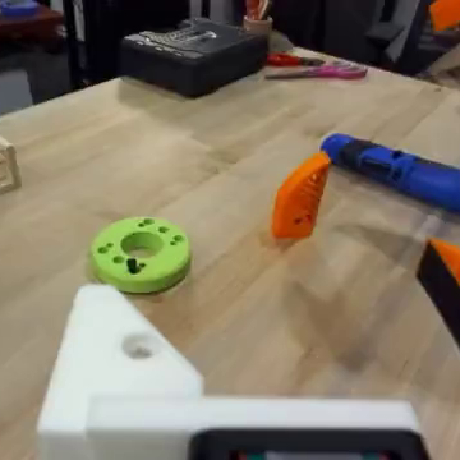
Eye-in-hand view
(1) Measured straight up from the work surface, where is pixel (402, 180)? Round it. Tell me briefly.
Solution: Its height is 1 inch.
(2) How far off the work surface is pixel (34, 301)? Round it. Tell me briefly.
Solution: It's 0 inches up.
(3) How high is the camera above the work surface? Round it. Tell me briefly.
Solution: The camera is at 11 inches.
